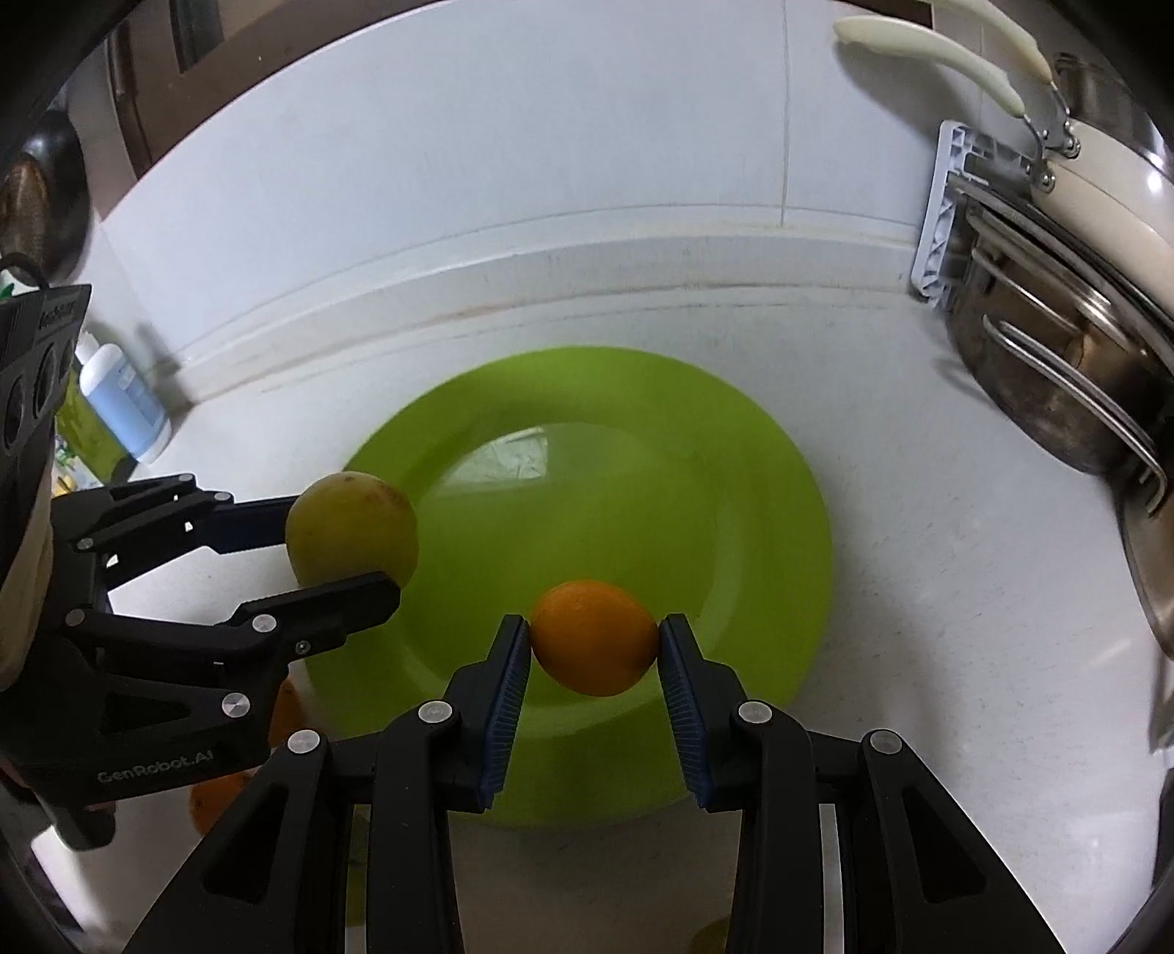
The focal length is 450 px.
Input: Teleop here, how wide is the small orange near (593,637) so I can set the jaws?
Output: 34 mm.
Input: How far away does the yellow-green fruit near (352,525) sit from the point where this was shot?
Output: 127 mm.
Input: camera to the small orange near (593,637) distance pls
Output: 108 mm.
